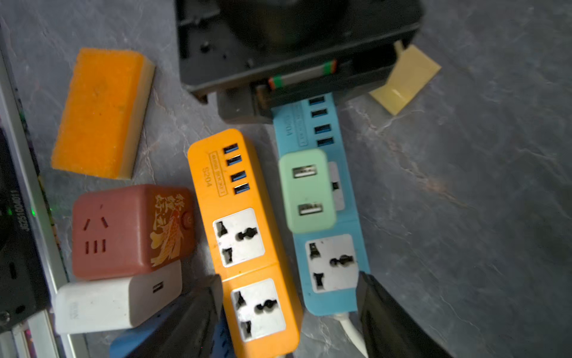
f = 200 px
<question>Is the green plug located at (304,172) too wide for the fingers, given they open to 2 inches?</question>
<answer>No.</answer>
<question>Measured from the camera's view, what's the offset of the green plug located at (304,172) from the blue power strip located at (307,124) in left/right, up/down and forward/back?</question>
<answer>0.2 inches to the left / 1.3 inches down / 1.7 inches back.</answer>
